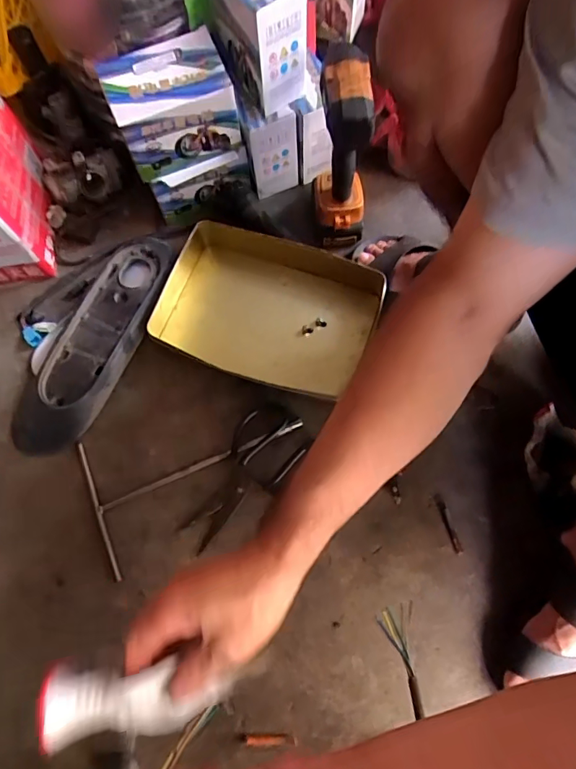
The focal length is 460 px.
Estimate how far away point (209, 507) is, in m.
0.628
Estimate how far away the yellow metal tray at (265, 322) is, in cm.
68.5
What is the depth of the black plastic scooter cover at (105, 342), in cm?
68.4
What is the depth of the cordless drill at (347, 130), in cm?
63.8
